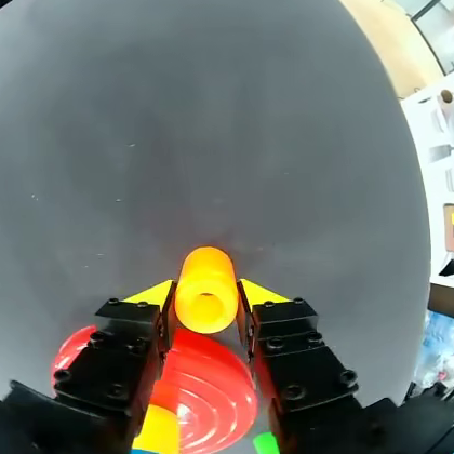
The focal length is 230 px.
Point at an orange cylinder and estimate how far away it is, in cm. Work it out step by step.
Pixel: (205, 272)
Edge pixels: (176, 290), (237, 290)
Apparent span = 237 - 176 = 61 px
Physical span ≈ 2.7 cm
Distance from the camera = focal length * physical span / apparent span = 230 * 2.7 / 61 = 10.2 cm
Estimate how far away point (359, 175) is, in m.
0.16
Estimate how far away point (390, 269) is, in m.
0.16
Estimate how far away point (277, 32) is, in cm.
16.0
